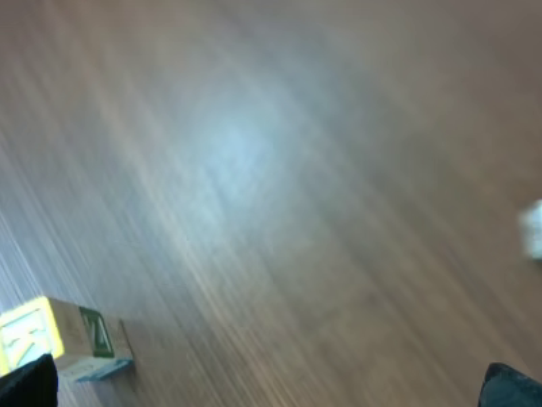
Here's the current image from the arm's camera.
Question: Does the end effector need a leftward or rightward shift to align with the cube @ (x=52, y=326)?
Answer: left

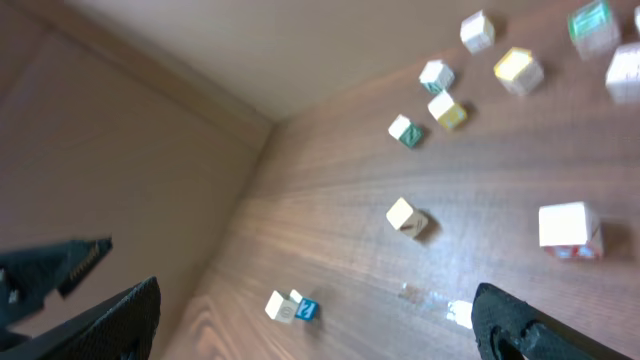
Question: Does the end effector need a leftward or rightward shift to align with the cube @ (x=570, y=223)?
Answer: right

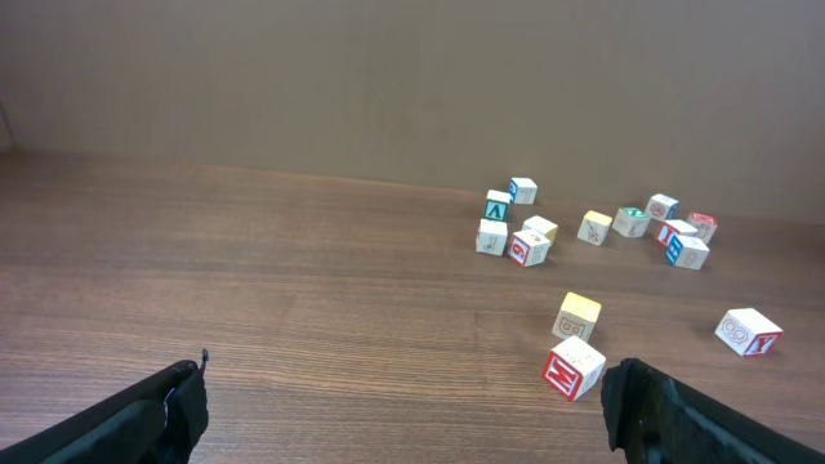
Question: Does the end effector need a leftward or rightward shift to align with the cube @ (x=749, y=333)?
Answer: right

